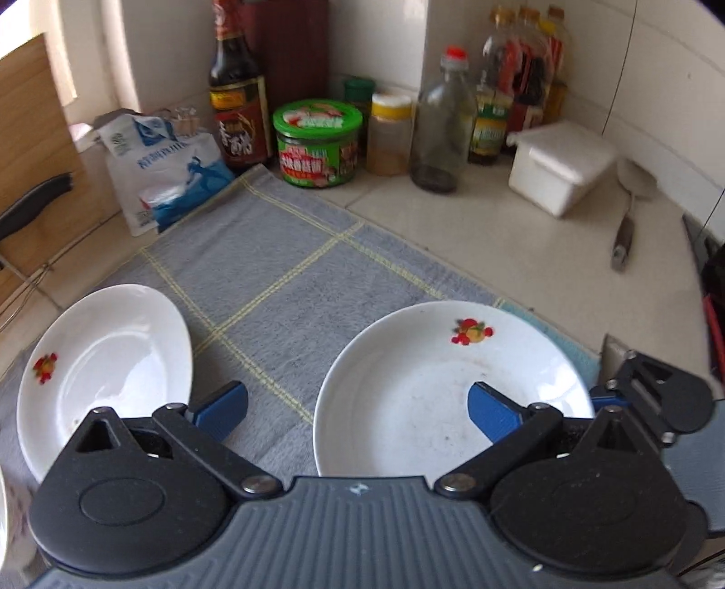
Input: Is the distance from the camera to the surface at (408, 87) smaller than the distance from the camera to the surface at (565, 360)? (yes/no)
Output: no
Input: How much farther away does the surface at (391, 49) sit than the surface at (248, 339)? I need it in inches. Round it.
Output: Close to 3 inches.
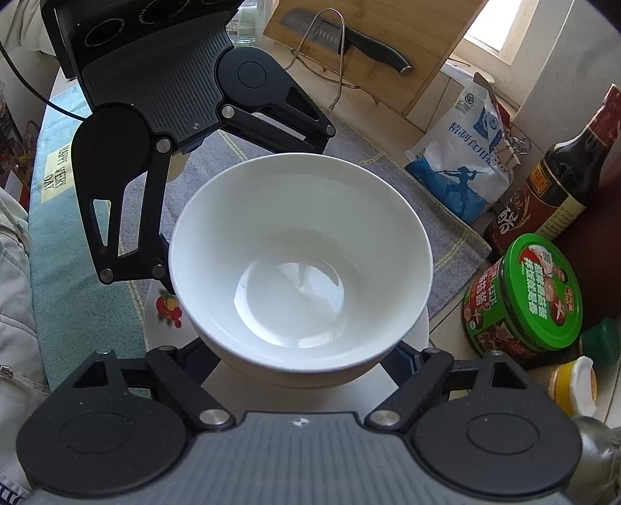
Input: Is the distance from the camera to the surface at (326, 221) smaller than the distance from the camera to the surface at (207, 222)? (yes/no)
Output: no
